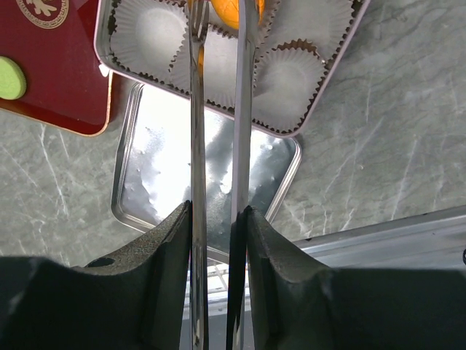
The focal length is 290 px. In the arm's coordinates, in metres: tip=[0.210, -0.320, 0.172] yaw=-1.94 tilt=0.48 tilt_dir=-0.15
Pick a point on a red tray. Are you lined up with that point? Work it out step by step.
Red tray: pixel (47, 39)
Going straight down, the gripper lands at: (245, 131)
Offset right in the picture ≈ -0.202 m
Offset up in the picture ≈ 0.088 m
Picture right, in the arm's axes = (cos(yaw), sin(yaw)) = (cos(-1.94), sin(-1.94)) = (-0.361, -0.933)
Picture up, in the arm's axes = (-sin(yaw), cos(yaw)) = (0.933, -0.361)
Move = offset right × picture right + offset up × picture up = -0.202 × (-0.361, -0.933) + 0.088 × (0.933, -0.361) = (0.155, 0.157) m
Target = tip + move = (0.210, -0.320) + (0.155, 0.157) = (0.365, -0.163) m
Distance to move = √(0.155² + 0.157²) = 0.221 m
Lined up (within 0.02 m)? 0.221 ≥ 0.02, so no
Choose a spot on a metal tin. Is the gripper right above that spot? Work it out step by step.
Metal tin: pixel (151, 181)
Going straight down, the gripper lands at: (245, 131)
Offset right in the picture ≈ -0.111 m
Offset up in the picture ≈ -0.067 m
Picture right, in the arm's axes = (cos(yaw), sin(yaw)) = (cos(-1.94), sin(-1.94)) = (-0.361, -0.933)
Picture up, in the arm's axes = (-sin(yaw), cos(yaw)) = (0.933, -0.361)
Move = offset right × picture right + offset up × picture up = -0.111 × (-0.361, -0.933) + (-0.067) × (0.933, -0.361) = (-0.022, 0.128) m
Target = tip + move = (0.210, -0.320) + (-0.022, 0.128) = (0.188, -0.192) m
Distance to move = √((-0.022)² + 0.128²) = 0.130 m
Lined up (within 0.02 m)? 0.130 ≥ 0.02, so no
